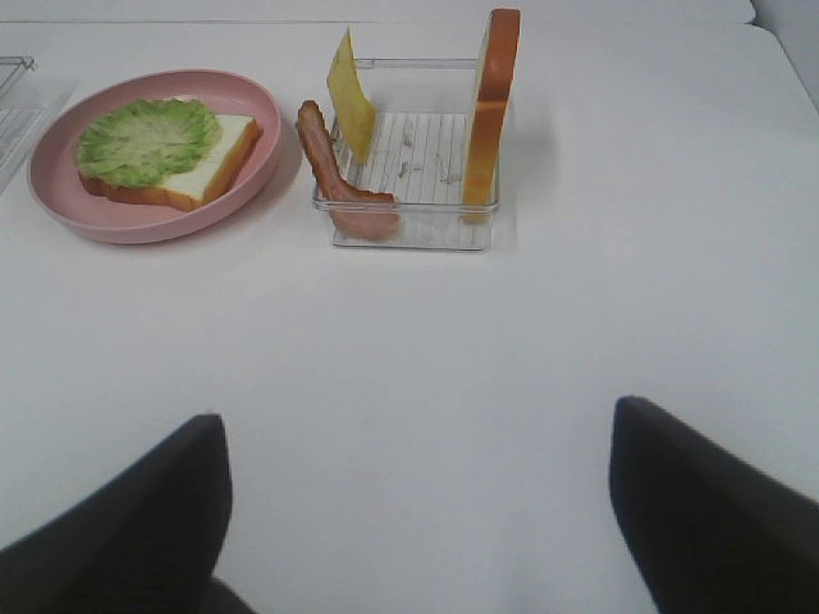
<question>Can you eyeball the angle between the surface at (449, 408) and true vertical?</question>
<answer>90 degrees</answer>
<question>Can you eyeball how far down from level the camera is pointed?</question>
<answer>52 degrees</answer>
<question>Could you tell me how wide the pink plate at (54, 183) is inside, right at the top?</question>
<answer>199 millimetres</answer>
